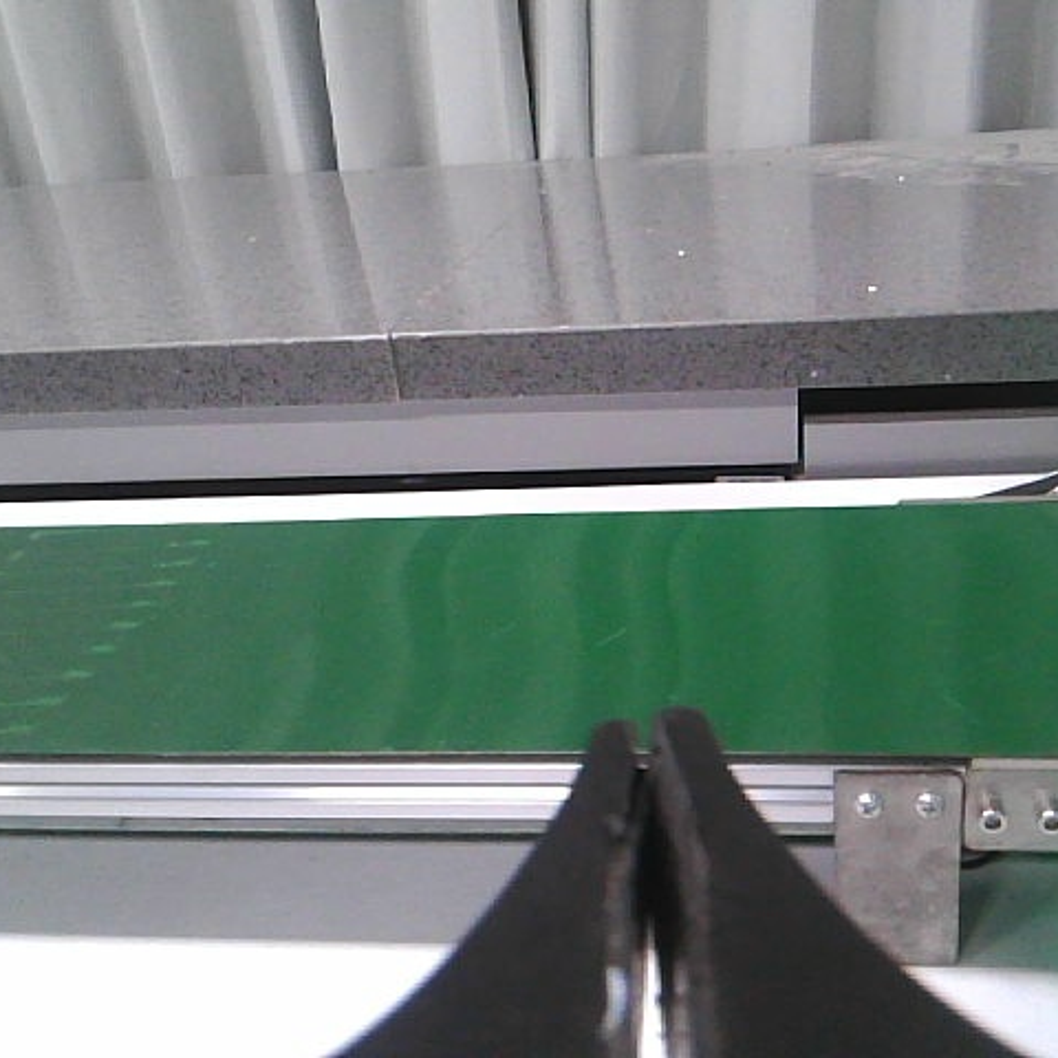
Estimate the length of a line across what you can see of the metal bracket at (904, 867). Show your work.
Physical span ≈ 3.2 cm
Endpoints: (838, 867), (959, 867)
Apparent span = 959 - 838 = 121 px
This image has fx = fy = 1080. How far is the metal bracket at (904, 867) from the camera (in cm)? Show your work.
Distance from the camera = focal length * physical span / apparent span = 1080 * 3.2 / 121 = 28.6 cm
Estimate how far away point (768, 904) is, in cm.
7.7
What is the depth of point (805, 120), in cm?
113.0
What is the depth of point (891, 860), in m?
0.297
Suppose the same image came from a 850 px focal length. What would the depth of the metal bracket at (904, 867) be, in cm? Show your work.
Distance from the camera = focal length * physical span / apparent span = 850 * 3.2 / 121 = 22.5 cm
